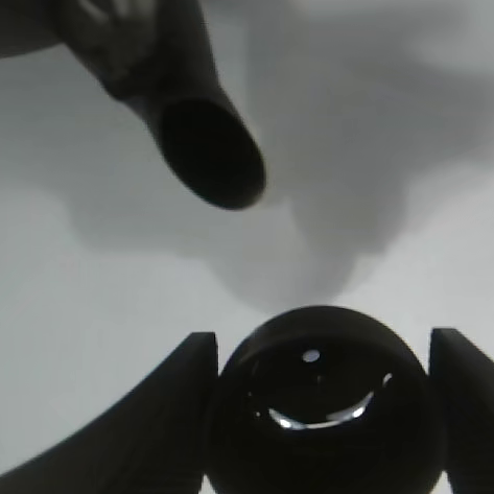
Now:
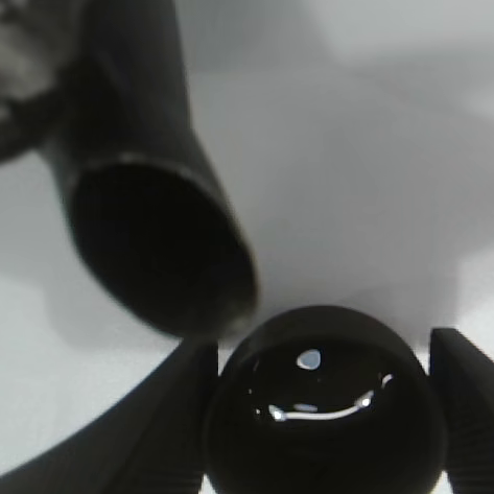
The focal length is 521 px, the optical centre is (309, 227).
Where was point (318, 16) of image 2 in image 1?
[304, 14]
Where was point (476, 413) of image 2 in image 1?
on the gripper
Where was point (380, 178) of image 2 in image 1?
[360, 142]
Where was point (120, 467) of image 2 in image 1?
on the gripper
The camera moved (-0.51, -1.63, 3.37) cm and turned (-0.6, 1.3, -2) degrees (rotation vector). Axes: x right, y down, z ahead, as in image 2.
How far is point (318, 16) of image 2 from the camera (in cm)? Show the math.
Same point in image 1: (304, 14)
Lens distortion: small
With the camera's turn undone = (304, 14) rotated by (0.6, -1.3, 2) degrees = (300, 7)
Disparity in x = 300 − 318 = -18 px
Pixels from centre = 300 − 309 = -9 px
Depth = (focal length × move right − pixels from centre × move ahead) / disparity = (521 × (-0.51) − (-9) × 3.37) / (-18) = (-265.71 − (-30.33)) / (-18) = -235.38 / (-18) = 13.1 cm
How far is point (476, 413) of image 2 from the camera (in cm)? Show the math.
Same point in image 1: it moves with the camera, so can't triangulate
Depth ≈ 8.2 cm
